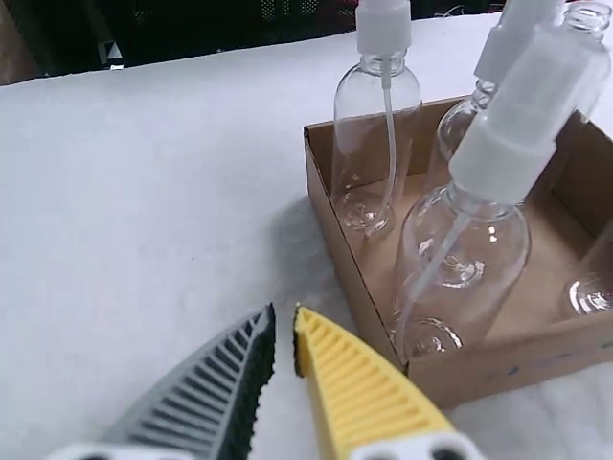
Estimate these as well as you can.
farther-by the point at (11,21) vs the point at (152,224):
104.1 centimetres
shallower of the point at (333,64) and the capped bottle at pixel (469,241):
the capped bottle at pixel (469,241)
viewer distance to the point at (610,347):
20.4 centimetres
